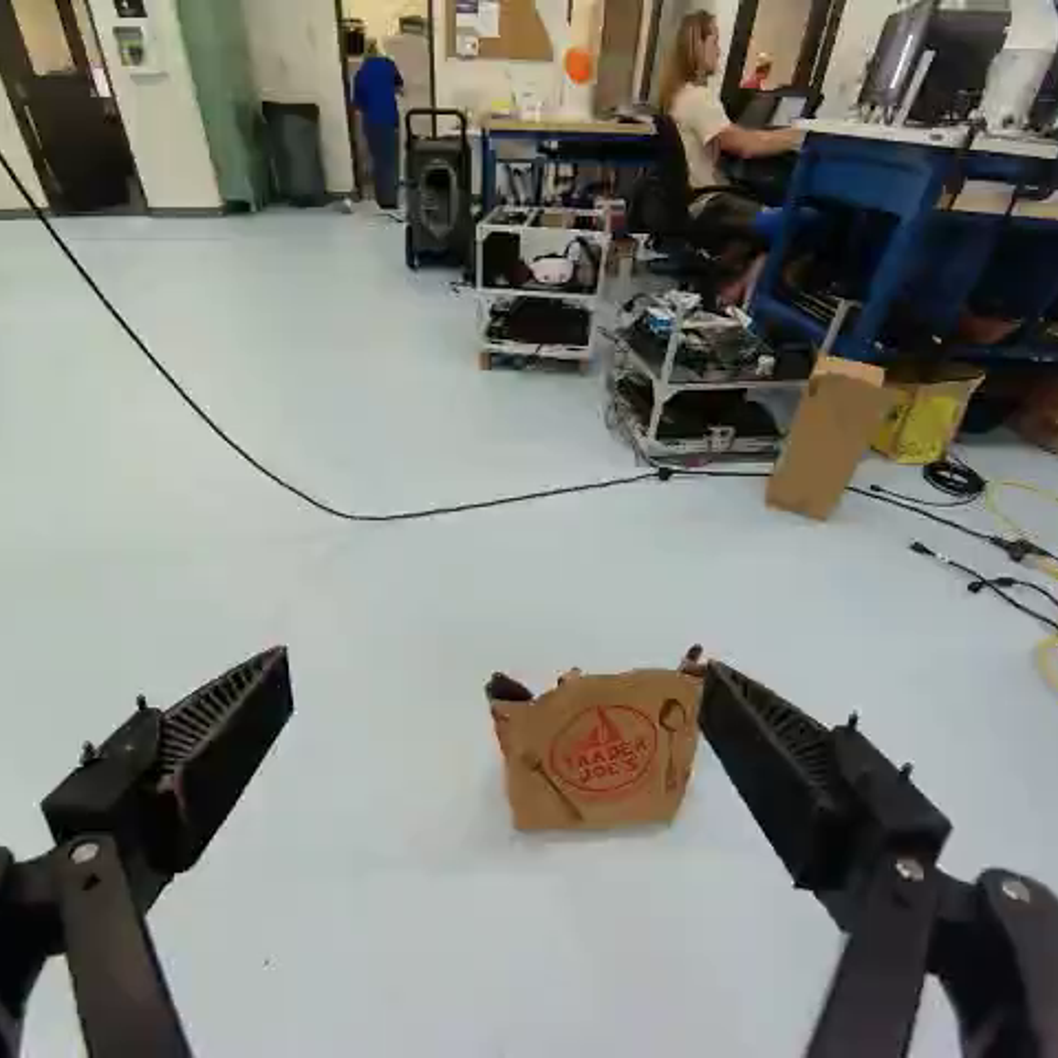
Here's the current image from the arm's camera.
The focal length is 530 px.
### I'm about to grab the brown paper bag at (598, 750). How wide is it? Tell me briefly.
Approximately 32.5 cm.

